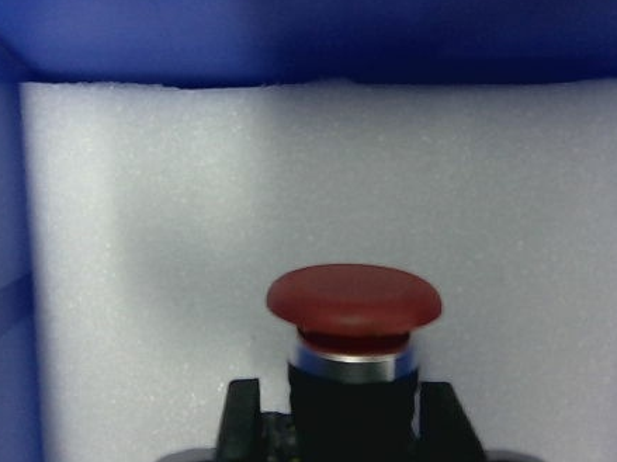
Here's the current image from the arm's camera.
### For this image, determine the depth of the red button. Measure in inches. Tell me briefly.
I'd estimate 6 in.

